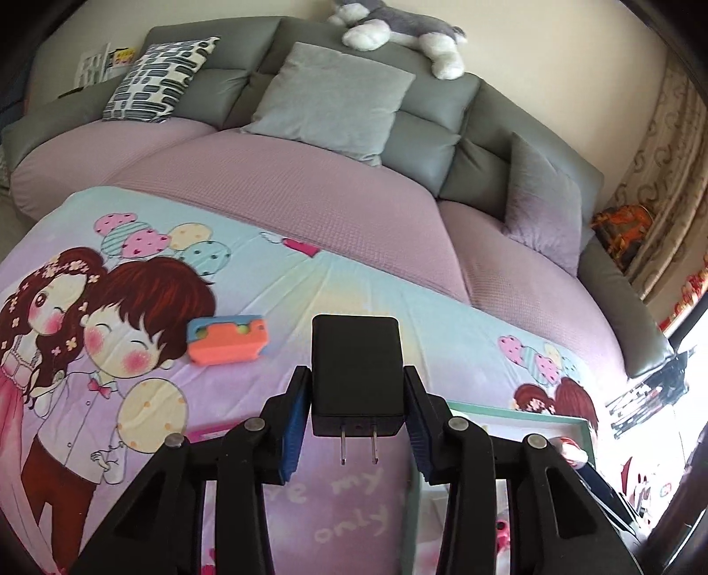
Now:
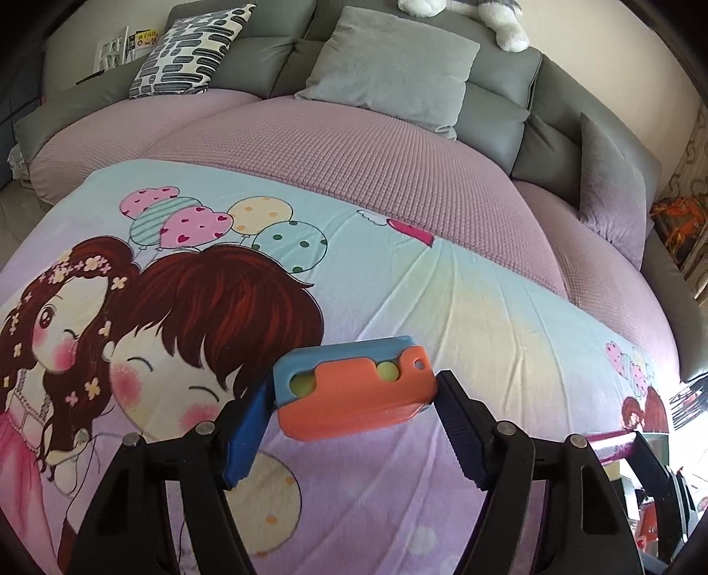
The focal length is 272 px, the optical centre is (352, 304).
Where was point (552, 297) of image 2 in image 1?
[435, 296]
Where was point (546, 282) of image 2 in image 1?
[437, 284]
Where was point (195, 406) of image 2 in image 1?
[133, 352]
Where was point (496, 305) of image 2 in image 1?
[360, 299]
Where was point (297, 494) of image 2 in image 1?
[185, 409]
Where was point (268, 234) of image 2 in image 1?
[192, 250]
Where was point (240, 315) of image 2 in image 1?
[166, 300]
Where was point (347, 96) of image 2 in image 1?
[283, 131]
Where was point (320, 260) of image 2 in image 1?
[222, 267]
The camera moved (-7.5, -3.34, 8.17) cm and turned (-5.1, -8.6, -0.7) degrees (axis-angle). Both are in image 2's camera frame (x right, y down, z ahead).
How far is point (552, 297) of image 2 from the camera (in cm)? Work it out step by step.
Same point in image 1: (435, 296)
Lens distortion: too large to triangulate
Depth ≈ 26.7 cm
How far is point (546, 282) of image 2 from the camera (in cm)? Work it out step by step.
Same point in image 1: (437, 284)
Lens distortion: too large to triangulate
Depth ≈ 31.6 cm
